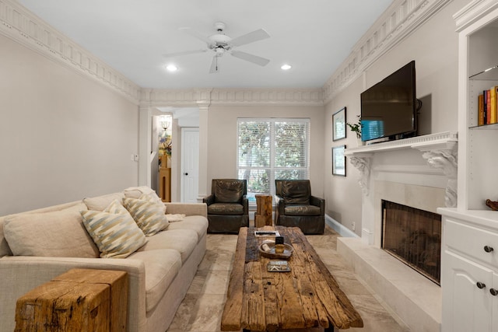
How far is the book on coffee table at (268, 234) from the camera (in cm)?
284.2
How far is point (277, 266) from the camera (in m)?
1.889
